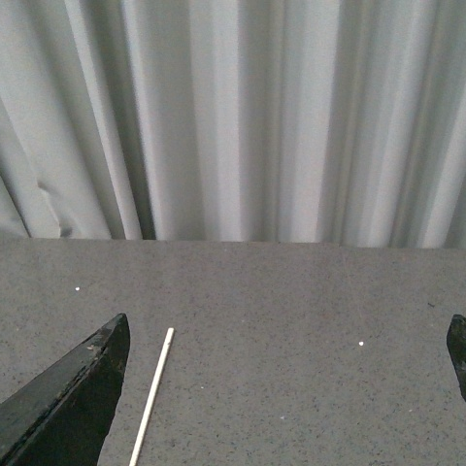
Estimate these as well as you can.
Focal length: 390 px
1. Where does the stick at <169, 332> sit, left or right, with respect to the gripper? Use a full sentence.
The lateral correction needed for the stick at <169, 332> is to the left.
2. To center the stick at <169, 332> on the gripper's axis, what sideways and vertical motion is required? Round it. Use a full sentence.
In gripper coordinates, pointing the fingers straight at the stick at <169, 332> calls for a shift of 4 in left and 11 in down.
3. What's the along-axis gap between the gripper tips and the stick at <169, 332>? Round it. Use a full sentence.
Only counting the approach direction, the stick at <169, 332> is forward of the fingertip plane by 11 in.
